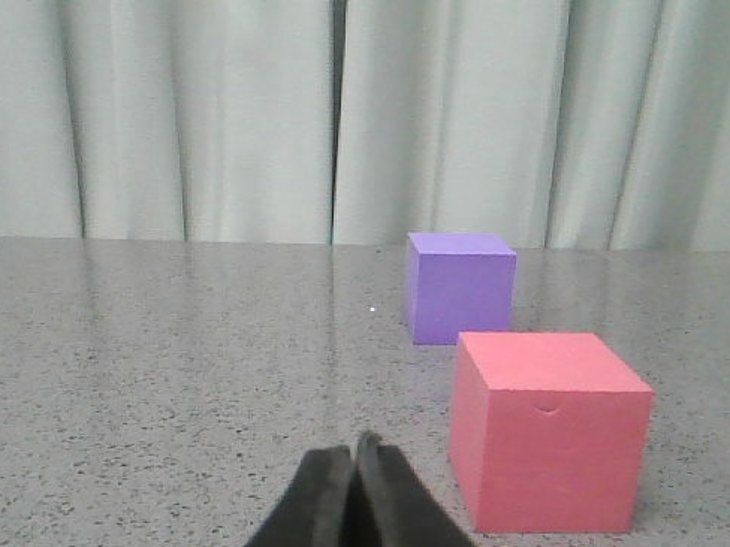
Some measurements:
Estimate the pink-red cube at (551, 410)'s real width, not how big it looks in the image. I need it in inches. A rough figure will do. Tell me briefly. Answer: Maybe 3in.
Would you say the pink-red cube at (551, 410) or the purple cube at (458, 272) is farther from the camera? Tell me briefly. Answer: The more distant is the purple cube.
